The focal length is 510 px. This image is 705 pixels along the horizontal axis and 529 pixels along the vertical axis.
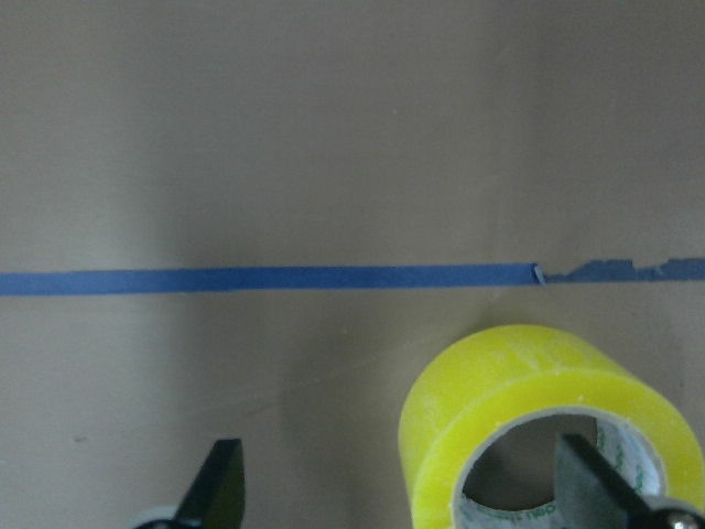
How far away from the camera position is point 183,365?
22.4cm

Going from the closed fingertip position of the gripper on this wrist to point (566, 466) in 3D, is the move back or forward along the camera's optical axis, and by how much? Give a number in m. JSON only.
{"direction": "back", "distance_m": 0.022}

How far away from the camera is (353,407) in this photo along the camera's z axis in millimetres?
231

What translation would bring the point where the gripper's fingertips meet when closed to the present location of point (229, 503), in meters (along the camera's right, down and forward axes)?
(-0.045, 0.003, -0.029)

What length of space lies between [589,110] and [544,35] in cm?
3.5

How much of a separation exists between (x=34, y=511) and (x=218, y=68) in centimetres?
21.9

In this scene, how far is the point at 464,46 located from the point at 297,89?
0.223ft

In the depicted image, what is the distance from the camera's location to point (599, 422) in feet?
0.760

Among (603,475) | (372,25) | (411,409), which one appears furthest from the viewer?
(411,409)

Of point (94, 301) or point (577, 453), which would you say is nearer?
point (577, 453)

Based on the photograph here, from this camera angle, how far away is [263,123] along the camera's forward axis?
0.672ft

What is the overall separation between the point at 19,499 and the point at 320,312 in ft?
0.549

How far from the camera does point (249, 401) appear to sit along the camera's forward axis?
229 millimetres

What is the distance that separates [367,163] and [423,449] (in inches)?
4.50

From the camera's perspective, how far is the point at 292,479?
238 millimetres

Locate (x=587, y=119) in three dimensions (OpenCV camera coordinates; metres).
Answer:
(0.094, -0.059, 0.208)

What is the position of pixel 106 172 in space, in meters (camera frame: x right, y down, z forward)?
(-0.102, -0.037, 0.207)

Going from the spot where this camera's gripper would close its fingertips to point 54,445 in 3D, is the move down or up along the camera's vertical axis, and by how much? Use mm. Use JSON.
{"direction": "down", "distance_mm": 24}

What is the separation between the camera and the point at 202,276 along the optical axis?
0.217m

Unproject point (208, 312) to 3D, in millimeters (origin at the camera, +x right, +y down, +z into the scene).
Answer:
(-64, 21, 220)

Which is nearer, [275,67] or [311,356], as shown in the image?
[275,67]

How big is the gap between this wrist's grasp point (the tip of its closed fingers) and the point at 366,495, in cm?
9.5

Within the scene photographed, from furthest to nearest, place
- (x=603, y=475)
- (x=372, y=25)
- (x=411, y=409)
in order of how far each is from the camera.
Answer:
(x=411, y=409)
(x=372, y=25)
(x=603, y=475)

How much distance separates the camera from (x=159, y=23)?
0.196m

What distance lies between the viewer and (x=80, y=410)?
0.746ft

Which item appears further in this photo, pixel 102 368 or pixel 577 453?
pixel 102 368
